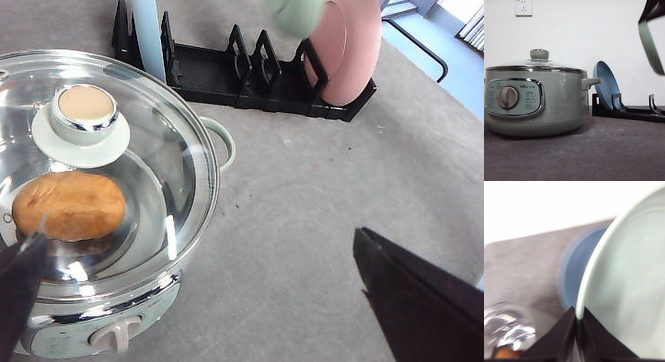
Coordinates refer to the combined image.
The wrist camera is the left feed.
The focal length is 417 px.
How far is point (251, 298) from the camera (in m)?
0.45
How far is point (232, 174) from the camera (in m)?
0.56
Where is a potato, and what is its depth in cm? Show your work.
Location: (69, 206)
Edge pixels: (12, 206), (126, 206)
Size in pixels = 126 - 12 = 114 px
True size: about 9.5 cm
Distance from the camera = focal length * true size / size in pixels = 417 * 9.5 / 114 = 34.8 cm
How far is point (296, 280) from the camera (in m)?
0.48
